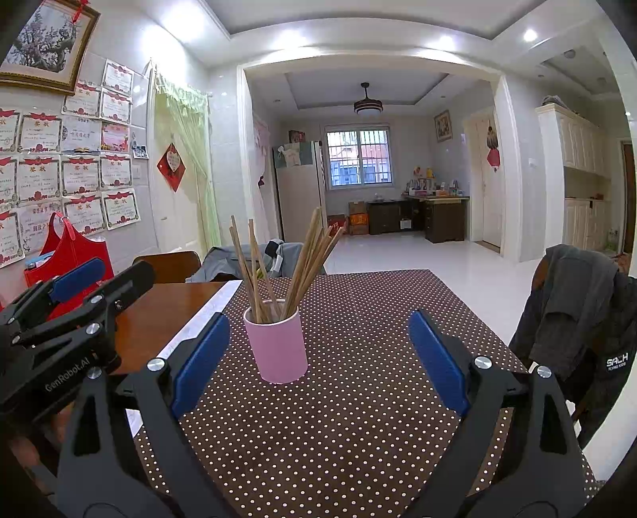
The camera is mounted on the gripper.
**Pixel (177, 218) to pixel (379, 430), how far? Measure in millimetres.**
2037

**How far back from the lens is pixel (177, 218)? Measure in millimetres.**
1778

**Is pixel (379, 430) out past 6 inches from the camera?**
yes

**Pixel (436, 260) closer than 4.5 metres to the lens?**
yes

